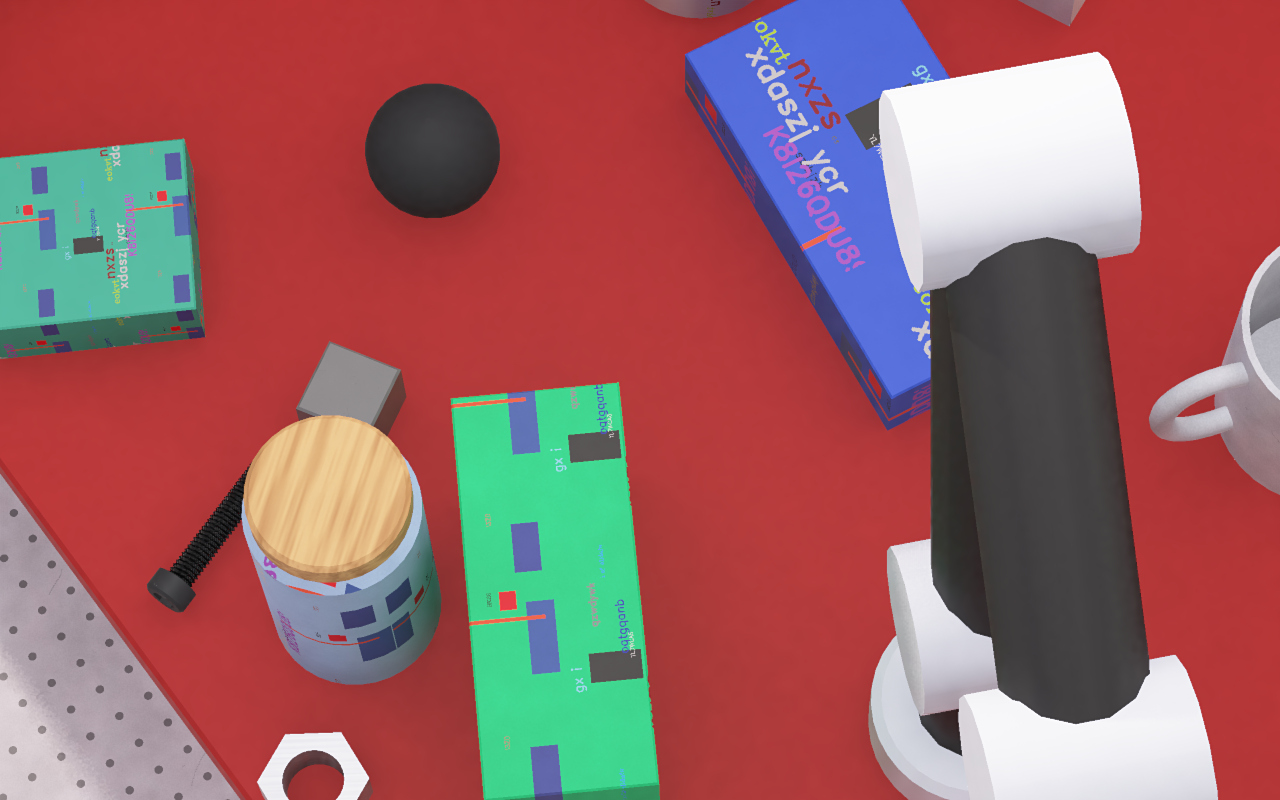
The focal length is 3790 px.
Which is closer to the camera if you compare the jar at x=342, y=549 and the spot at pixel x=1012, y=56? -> The jar at x=342, y=549 is closer.
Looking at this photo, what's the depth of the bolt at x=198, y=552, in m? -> Approximately 1.55 m.
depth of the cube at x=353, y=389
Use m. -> It's roughly 1.55 m from the lens.
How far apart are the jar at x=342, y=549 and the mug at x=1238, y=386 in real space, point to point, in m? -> 0.36 m
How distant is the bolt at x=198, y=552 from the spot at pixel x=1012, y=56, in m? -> The distance is about 0.41 m.
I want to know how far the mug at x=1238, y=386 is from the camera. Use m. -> Maybe 1.50 m.
